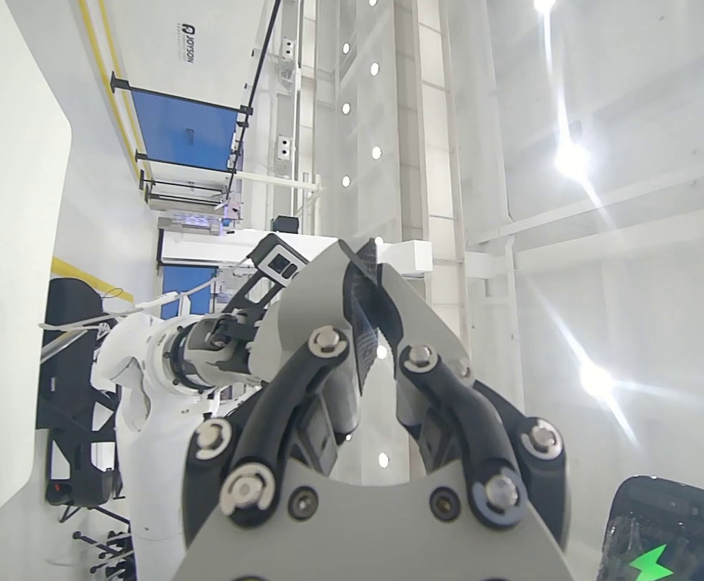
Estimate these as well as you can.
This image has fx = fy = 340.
Checking the spot at column 500, row 270 against the spot at column 664, row 407, the farther from the camera turns out to be the spot at column 500, row 270.
The Euclidean distance from the spot at column 536, row 31 to the spot at column 500, row 270 measures 2.9 m.
The z-distance from the camera to the spot at column 513, row 368 is 4.0 m.
Seen from the camera, of the spot at column 530, row 339 and the spot at column 614, row 291 the further one is the spot at column 530, row 339.
From the spot at column 614, row 291 to the spot at column 513, row 368 it is 1.4 m.
Going straight from the spot at column 664, row 407 to the spot at column 530, row 339 covers 1.4 m.
From the viewpoint of this photo, the spot at column 515, row 341 is 4.0 m away.
